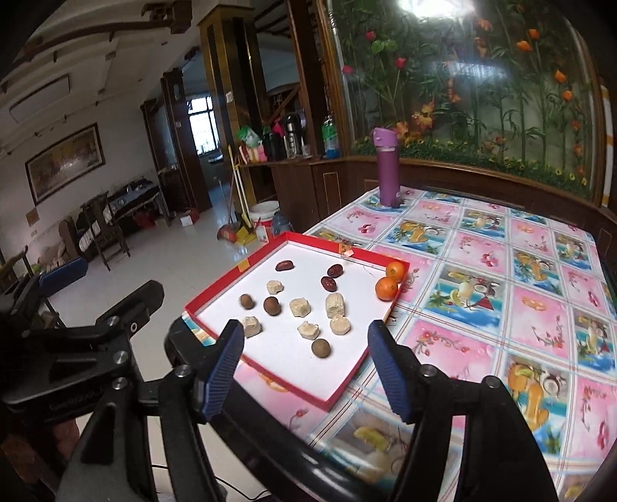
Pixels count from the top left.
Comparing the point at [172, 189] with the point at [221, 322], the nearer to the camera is the point at [221, 322].
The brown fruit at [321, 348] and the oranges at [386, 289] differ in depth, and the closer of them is the brown fruit.
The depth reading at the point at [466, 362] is 21.6 centimeters.
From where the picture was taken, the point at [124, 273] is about 216.8 centimeters away.
